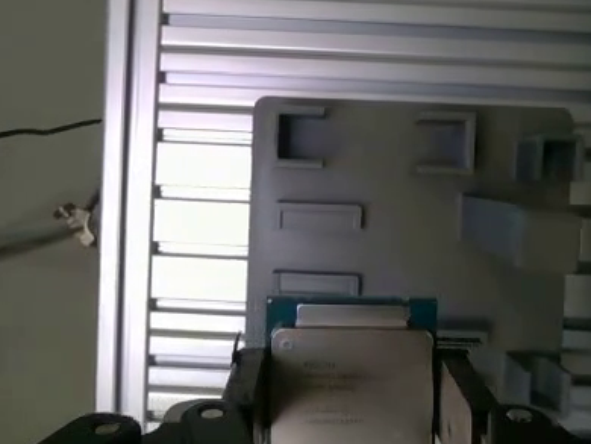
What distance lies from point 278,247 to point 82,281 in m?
0.97

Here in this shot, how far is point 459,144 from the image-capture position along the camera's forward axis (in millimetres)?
378

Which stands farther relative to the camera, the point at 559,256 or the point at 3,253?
the point at 3,253

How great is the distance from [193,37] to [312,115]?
10.2 cm

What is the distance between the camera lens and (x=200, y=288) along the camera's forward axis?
42.4 cm

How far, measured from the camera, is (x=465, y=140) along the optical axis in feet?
1.20

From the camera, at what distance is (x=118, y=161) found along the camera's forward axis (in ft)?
1.36

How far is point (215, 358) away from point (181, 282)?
2.32 inches

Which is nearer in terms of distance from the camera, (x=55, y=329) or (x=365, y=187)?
(x=365, y=187)

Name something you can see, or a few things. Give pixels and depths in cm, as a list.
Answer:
- grey fixture plate [409,211]: 40.7 cm
- cpu [353,400]: 15.9 cm

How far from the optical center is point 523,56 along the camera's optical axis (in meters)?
0.40

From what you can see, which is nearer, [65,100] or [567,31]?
[567,31]

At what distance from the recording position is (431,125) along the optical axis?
400mm

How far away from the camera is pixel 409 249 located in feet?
1.34

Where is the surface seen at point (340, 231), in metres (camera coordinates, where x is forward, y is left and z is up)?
(0.408, -0.030, -0.006)

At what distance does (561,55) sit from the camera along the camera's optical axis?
0.40 metres

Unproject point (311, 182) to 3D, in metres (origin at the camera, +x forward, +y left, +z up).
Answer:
(0.407, -0.011, 0.027)

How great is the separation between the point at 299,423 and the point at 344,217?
248 mm
